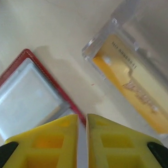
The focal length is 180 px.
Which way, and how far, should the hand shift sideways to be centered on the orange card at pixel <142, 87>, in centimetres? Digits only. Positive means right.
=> 4.4
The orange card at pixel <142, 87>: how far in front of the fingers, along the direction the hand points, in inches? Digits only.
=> 1.6
